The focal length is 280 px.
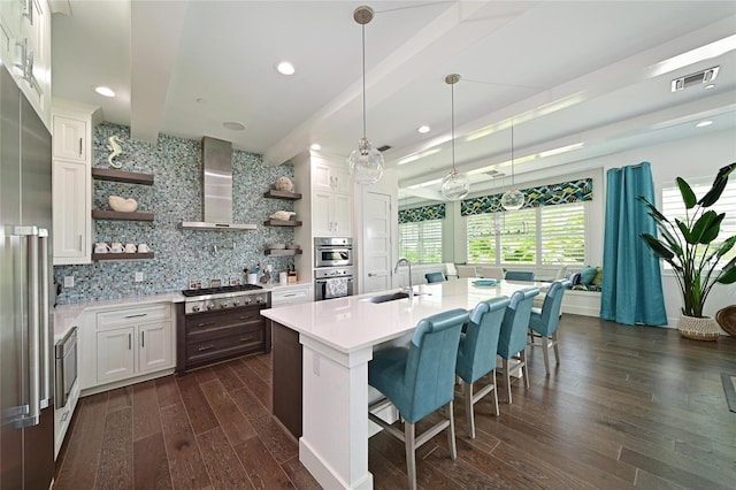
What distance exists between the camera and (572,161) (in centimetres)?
550

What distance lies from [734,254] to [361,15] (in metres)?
6.08

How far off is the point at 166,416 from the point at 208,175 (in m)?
2.80

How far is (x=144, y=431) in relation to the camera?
214cm

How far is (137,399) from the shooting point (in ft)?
8.57

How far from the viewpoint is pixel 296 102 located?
118 inches

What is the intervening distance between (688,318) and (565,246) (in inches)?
88.7

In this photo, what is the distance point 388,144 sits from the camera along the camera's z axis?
13.8 feet

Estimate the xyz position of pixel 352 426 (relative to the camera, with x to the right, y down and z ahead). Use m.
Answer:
(-0.08, 0.96, 1.50)

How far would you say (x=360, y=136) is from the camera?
377cm

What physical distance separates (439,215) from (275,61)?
6.68 m

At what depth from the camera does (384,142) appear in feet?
13.5

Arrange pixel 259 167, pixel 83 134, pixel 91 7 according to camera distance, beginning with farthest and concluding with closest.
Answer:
1. pixel 259 167
2. pixel 83 134
3. pixel 91 7

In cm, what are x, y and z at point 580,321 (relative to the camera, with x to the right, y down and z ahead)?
(375, 135, 500)

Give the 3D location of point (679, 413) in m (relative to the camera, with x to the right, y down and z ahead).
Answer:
(2.48, 1.34, 2.26)

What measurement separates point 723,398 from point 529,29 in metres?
3.48

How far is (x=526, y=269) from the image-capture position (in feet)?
21.5

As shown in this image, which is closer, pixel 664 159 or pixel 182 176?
pixel 182 176

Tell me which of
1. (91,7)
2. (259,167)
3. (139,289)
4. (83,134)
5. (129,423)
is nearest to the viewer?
(91,7)

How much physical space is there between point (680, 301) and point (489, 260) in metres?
3.38

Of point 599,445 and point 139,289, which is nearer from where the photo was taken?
point 599,445

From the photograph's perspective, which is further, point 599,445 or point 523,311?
point 523,311

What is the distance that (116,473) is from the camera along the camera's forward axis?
175 cm
